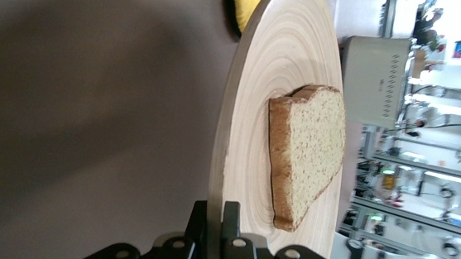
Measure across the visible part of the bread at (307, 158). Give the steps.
Actual span ≈ 10.7 cm
Edge pixels: (307, 86), (307, 213)
Span in the image = 213 - 86 = 127 px
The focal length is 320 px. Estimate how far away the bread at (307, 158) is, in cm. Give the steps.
Distance from the camera = focal length · actual span / span in the image = 320 · 10.7 / 127 = 27.0 cm
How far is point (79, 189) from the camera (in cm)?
24.3
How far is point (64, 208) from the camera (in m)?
0.235
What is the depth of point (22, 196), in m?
0.207
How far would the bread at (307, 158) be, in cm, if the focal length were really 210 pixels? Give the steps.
Distance from the camera = focal length · actual span / span in the image = 210 · 10.7 / 127 = 17.7 cm
